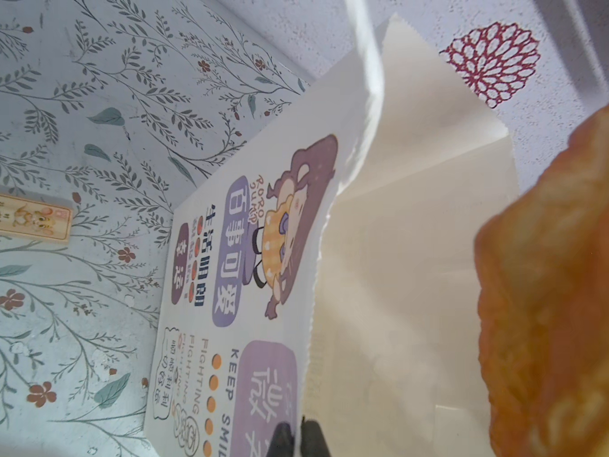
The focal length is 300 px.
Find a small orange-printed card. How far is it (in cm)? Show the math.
Position in the image: (10, 216)
Endpoints: (19, 236), (26, 199)
Size in the image = sqrt((26 - 19)^2 + (236 - 199)^2) = 38 px
Physical size ≈ 3.0 cm
Distance = focal length * physical size / size in the image = 300 * 3.0 / 38 = 23.7 cm
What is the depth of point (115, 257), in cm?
29.6
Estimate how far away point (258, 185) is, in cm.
15.1
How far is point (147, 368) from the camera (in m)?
0.297
